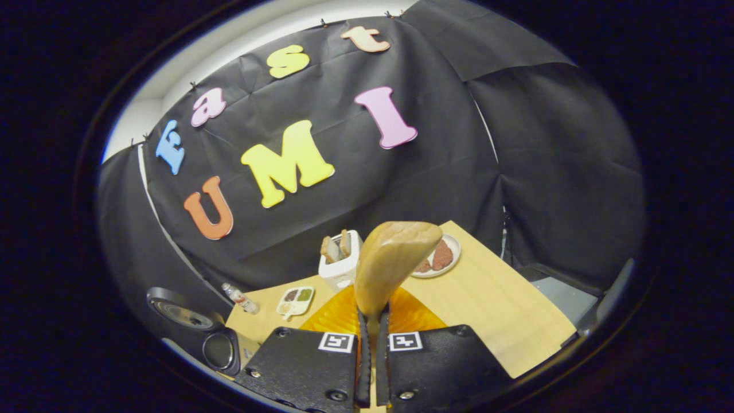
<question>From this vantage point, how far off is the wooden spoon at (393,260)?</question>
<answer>Approx. 3.2 inches.</answer>
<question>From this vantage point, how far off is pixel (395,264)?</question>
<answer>Approx. 3.3 inches.</answer>
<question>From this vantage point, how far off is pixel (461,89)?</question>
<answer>Approx. 23.9 inches.</answer>
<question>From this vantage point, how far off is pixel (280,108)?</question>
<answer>Approx. 23.4 inches.</answer>
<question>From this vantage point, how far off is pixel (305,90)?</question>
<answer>Approx. 23.0 inches.</answer>
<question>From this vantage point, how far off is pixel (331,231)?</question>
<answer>Approx. 29.7 inches.</answer>
